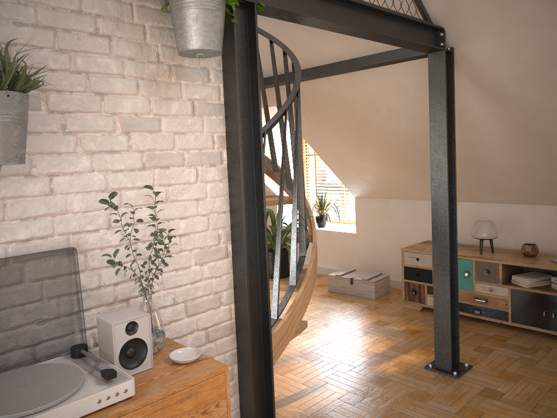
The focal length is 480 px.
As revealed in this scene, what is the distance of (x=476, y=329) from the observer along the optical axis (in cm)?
440

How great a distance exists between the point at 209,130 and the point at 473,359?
9.67 ft

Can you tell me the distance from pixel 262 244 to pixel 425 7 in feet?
6.97

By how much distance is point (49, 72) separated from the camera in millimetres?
1648

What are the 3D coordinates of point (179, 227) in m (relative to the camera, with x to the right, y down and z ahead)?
(-0.42, 0.16, 2.02)

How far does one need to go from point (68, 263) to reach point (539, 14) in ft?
9.82

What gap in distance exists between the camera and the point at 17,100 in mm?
1348

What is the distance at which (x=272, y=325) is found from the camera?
264 cm

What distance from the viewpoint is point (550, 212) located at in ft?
14.9

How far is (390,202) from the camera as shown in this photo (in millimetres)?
5809

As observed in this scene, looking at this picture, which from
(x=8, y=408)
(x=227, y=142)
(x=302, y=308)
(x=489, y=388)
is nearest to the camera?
(x=8, y=408)

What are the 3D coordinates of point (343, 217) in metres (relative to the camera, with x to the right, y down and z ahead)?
(0.90, 0.40, 6.67)

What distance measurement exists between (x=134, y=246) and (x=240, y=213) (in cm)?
49

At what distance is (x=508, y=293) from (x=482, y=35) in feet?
7.63

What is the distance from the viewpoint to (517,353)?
3.86 meters

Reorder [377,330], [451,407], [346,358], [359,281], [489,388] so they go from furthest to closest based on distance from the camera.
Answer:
[359,281]
[377,330]
[346,358]
[489,388]
[451,407]

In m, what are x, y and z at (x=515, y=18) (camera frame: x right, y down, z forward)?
(1.51, -1.08, 3.07)

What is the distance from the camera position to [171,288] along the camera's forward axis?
200 centimetres

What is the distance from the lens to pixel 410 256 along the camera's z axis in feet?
16.4

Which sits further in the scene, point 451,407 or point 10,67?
point 451,407

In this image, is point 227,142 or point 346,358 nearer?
point 227,142

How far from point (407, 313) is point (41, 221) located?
4.08 meters

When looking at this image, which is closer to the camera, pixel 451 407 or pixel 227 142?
pixel 227 142
